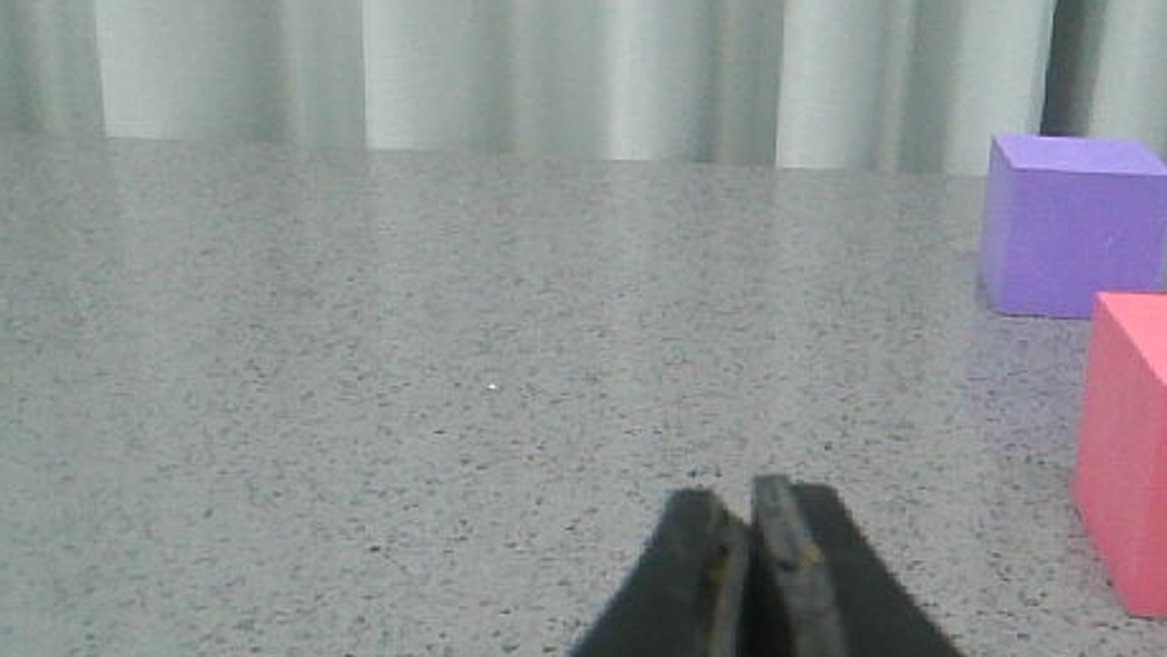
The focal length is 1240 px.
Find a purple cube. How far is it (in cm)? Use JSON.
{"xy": [1079, 209], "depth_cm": 47.3}
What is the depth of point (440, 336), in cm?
44.3
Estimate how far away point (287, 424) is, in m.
0.37
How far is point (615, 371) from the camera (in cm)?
42.0
